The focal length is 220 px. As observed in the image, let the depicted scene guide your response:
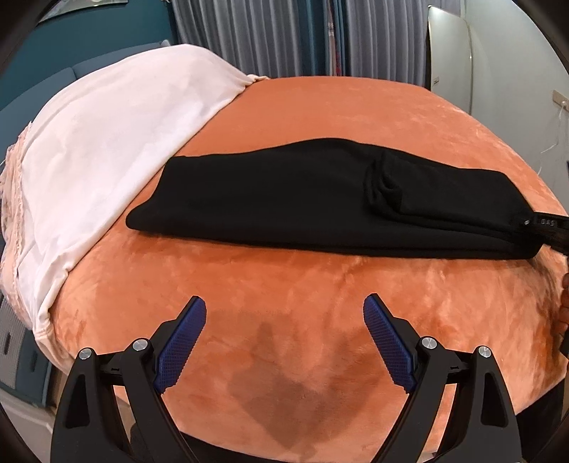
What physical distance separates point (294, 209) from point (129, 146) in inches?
17.64

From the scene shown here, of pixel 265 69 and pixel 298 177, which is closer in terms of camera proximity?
pixel 298 177

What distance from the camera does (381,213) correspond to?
21.9cm

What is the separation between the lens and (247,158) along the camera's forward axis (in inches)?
11.95

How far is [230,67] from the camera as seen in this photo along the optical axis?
855 mm

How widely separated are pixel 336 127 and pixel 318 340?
0.449 metres

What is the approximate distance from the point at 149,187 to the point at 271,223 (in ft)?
0.947

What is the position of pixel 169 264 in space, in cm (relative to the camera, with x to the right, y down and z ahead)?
(-12.9, 2.6, 21.8)

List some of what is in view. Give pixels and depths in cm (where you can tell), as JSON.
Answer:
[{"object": "orange blanket", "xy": [302, 295], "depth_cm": 17.8}, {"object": "white panel", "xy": [447, 50]}, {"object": "pale pink sheet", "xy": [96, 149]}]

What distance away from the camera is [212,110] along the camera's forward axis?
616mm

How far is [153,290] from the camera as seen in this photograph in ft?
0.644

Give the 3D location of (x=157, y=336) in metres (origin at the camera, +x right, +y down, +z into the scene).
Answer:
(-0.053, 0.039, 0.073)

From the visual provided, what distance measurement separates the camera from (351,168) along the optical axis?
270mm

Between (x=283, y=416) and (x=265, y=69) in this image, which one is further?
(x=265, y=69)

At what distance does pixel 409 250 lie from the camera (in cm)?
19.3

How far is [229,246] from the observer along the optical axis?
0.227 meters

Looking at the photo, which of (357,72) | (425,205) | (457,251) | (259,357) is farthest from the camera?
(357,72)

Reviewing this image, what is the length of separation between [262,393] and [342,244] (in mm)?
145
